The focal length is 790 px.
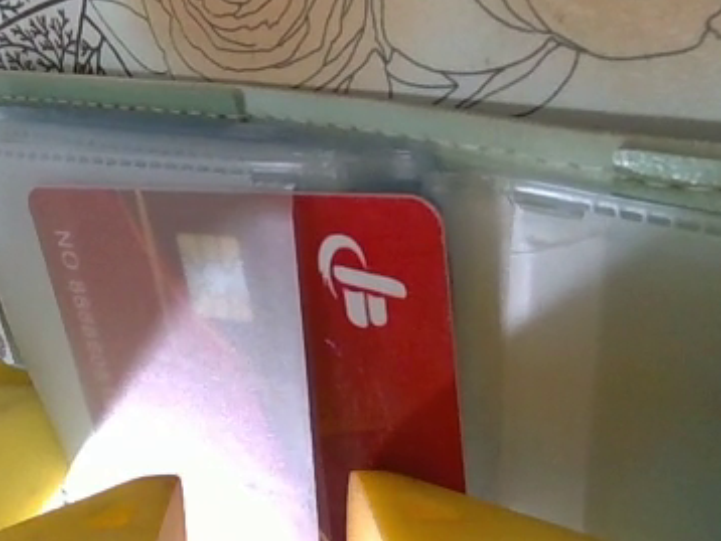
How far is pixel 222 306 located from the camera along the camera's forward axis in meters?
0.09

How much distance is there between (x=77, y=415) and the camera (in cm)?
11.9

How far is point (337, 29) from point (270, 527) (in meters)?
0.07

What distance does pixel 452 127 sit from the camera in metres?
0.08

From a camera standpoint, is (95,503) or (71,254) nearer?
(95,503)

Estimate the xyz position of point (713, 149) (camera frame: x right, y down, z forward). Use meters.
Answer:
(0.029, -0.010, 0.069)

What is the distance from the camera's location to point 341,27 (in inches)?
3.26

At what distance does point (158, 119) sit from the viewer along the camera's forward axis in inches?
3.86

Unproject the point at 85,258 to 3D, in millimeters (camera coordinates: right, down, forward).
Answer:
(-36, -2, 101)

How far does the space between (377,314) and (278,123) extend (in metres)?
0.03

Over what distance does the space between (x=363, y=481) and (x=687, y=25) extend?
0.06 meters

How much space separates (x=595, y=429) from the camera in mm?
83

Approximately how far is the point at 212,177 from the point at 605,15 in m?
0.04

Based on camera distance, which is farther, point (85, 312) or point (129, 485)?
point (85, 312)

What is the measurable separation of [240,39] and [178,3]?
0.034 feet

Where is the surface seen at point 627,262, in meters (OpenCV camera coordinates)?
(0.024, -0.001, 0.074)

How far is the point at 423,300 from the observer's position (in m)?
0.08

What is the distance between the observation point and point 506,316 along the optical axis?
81mm

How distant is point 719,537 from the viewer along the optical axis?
8.2 centimetres

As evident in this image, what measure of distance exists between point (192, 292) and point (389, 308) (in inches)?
1.01
